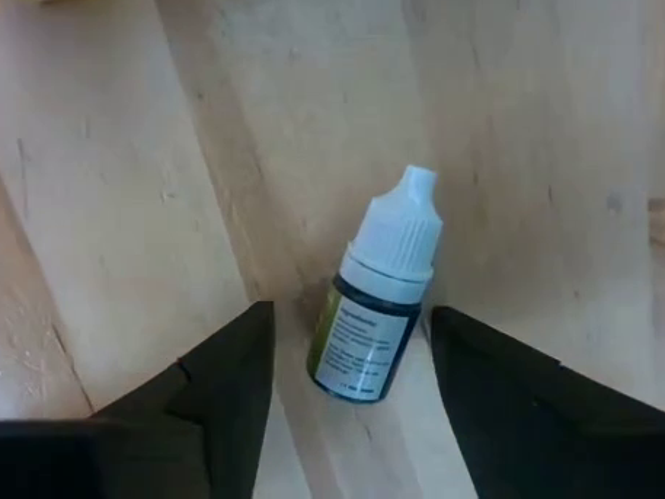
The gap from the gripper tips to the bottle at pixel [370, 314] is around 2.2 cm.
